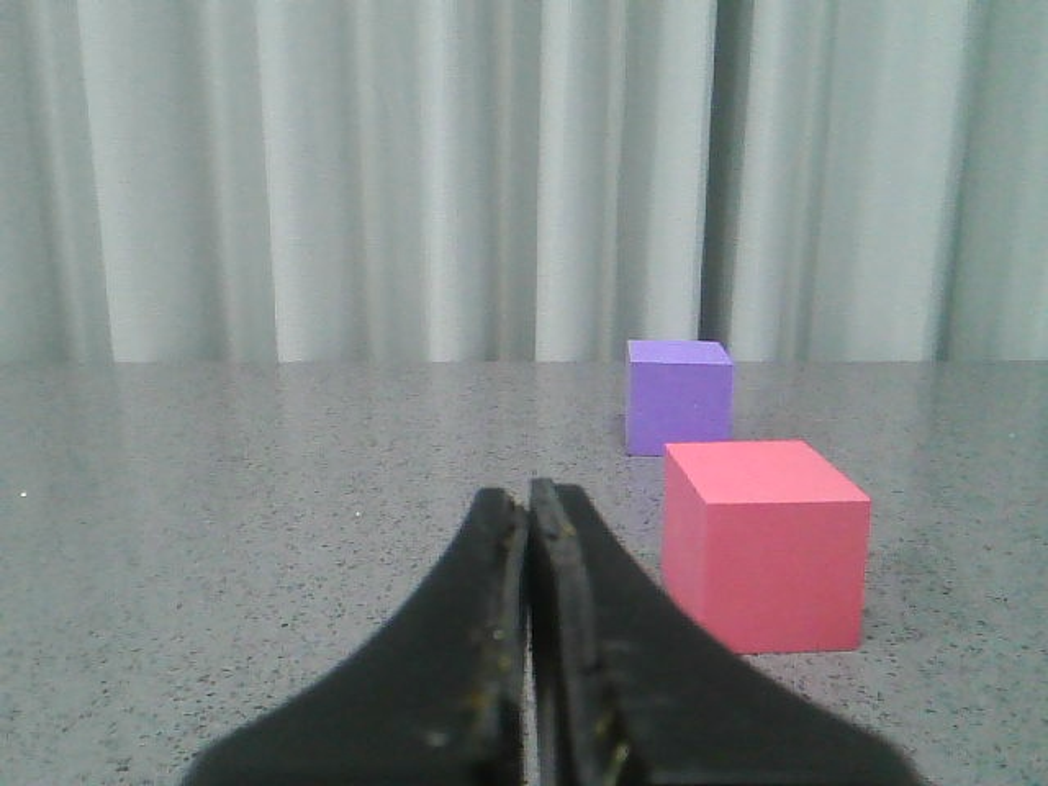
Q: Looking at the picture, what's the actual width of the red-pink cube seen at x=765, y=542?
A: 3.2 inches.
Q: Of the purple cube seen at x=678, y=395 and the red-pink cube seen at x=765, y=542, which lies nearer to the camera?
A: The red-pink cube.
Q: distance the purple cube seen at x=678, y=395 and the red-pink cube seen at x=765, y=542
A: 7.8 inches.
